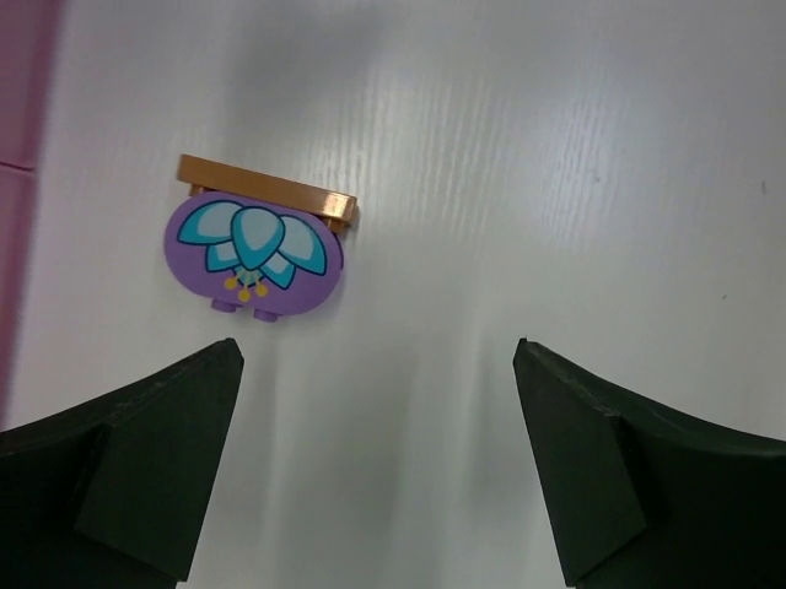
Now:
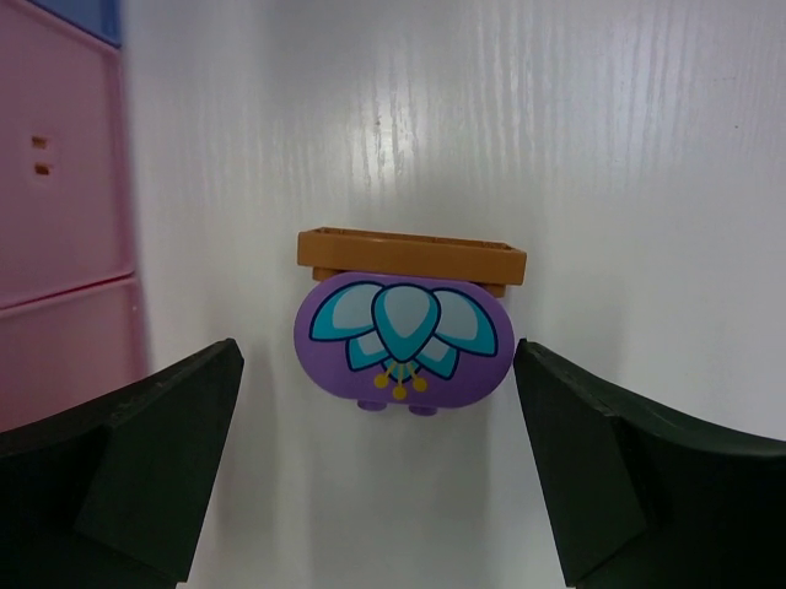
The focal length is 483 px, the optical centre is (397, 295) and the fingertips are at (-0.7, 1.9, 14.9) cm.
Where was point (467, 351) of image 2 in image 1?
[302, 268]
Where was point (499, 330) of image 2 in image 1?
[329, 255]
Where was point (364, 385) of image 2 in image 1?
[216, 285]
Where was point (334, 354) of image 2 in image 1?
[195, 255]
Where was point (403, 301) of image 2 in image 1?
[256, 220]
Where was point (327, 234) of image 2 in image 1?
[205, 161]
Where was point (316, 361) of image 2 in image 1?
[179, 259]
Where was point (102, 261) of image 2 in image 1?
[9, 147]
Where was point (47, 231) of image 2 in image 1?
out of view
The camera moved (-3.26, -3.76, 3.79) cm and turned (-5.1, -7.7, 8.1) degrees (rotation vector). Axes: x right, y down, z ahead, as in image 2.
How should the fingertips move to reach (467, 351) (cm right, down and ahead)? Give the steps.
Match in image 1: (302, 268)
Lens distortion: small
Corrected for the turn = (302, 268) rotated by (5.1, 7.7, -8.1) degrees = (362, 235)
Parallax in y = 235 − 351 = -116 px
Pixels from centre = 235 − 295 = -60 px
Depth = (focal length × move down − pixels from centre × move ahead) / parallax = (483 × (-3.76) − (-60) × 3.79) / (-116) = (-1816.08 − (-227.4)) / (-116) = -1588.68 / (-116) = 13.7 cm
Right of the camera = (x − centre x) × depth / focal length = (467 − 397) × 13.7 / 483 = 2.0 cm
Down from the camera = (y − centre y) × depth / focal length = (351 − 295) × 13.7 / 483 = 1.6 cm
Offset = (right, down, depth) − fingertips = (2.0, 1.6, 13.7) − (-0.7, 1.9, 14.9) = (2.7, -0.3, -1.2) cm
Between the fingers? maybe
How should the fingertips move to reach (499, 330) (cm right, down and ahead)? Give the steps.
Match in image 1: (329, 255)
Lens distortion: small
Corrected for the turn = (329, 255) rotated by (5.1, 7.7, -8.1) degrees = (386, 217)
Parallax in x = 386 − 499 = -113 px
Pixels from centre = 386 − 397 = -11 px
Depth = (focal length × move right − pixels from centre × move ahead) / parallax = (483 × (-3.26) − (-11) × 3.79) / (-113) = (-1574.58 − (-41.69)) / (-113) = -1532.89 / (-113) = 13.6 cm
Right of the camera = (x − centre x) × depth / focal length = (499 − 397) × 13.6 / 483 = 2.9 cm
Down from the camera = (y − centre y) × depth / focal length = (330 − 295) × 13.6 / 483 = 1.0 cm
Offset = (right, down, depth) − fingertips = (2.9, 1.0, 13.6) − (-0.7, 1.9, 14.9) = (3.6, -0.9, -1.3) cm
Between the fingers? maybe
